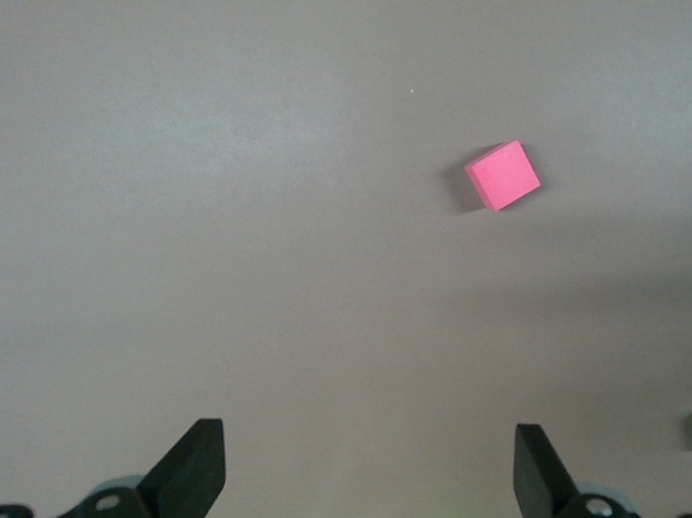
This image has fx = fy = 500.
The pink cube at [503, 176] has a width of 6.5 centimetres.
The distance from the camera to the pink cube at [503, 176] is 56.1 centimetres.
